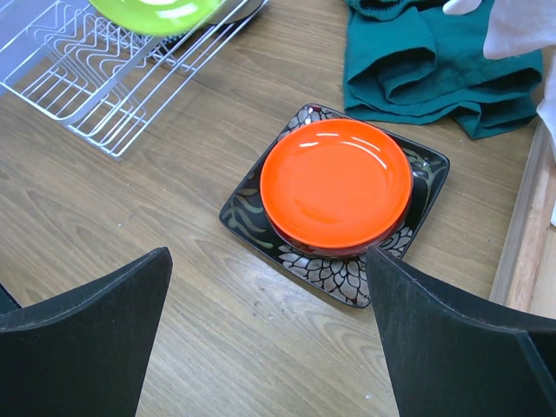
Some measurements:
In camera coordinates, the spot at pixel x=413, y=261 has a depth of 34.4 centimeters.
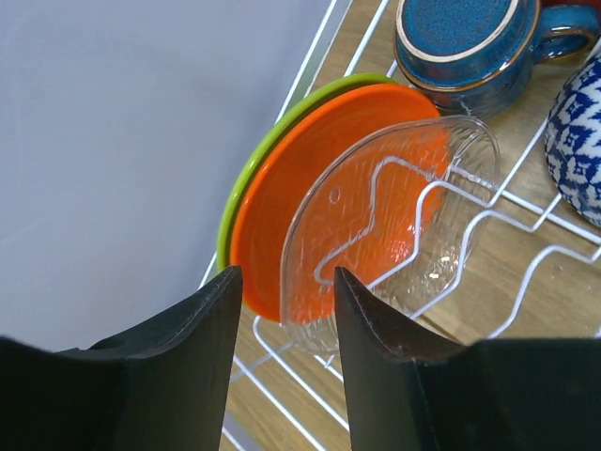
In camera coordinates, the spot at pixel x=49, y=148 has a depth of 22.3 centimeters.
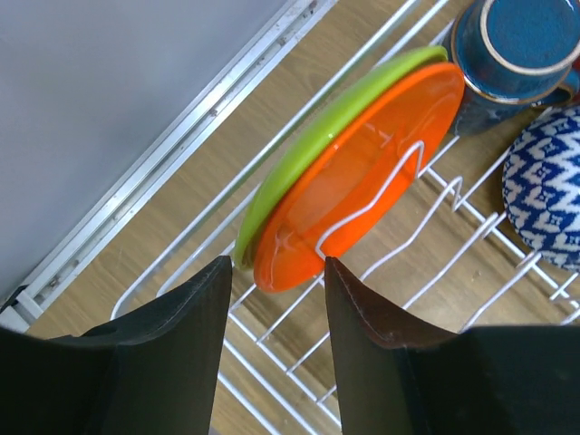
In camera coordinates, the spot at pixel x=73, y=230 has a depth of 30.1 centimeters.
